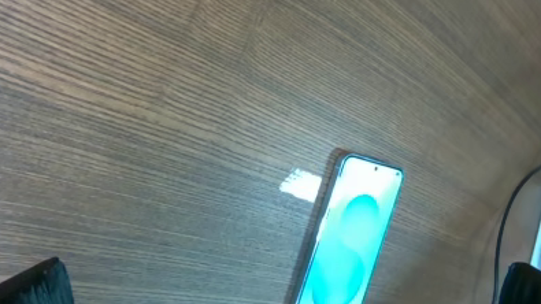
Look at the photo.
* **the spot at pixel (108, 248) depth estimate:** 24.1 centimeters
* **the spot at pixel (260, 103) depth from viewpoint:** 27.2 centimeters
* **the spot at pixel (391, 45) or the spot at pixel (517, 121) in front:** the spot at pixel (391, 45)
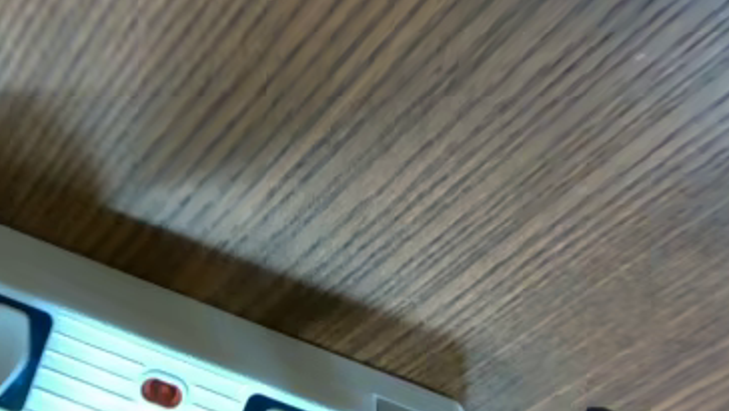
* **the spot at pixel (135, 81) depth estimate:** 11.1 centimeters
* **the spot at pixel (185, 67) depth from viewpoint:** 11.0 centimeters
* **the spot at pixel (409, 367) or the spot at pixel (21, 81) in front:** the spot at pixel (21, 81)
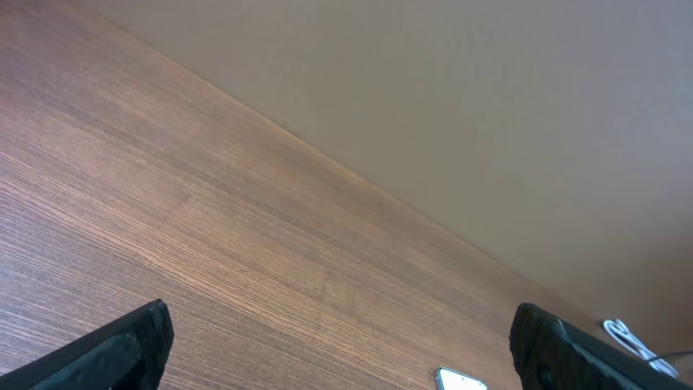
* **the spot at pixel (26, 132) depth estimate:** 29.7 centimeters
* **the spot at pixel (50, 280) depth from viewpoint:** 22.3 centimeters
* **the spot at pixel (238, 153) or the spot at pixel (562, 158) in front:** the spot at pixel (238, 153)
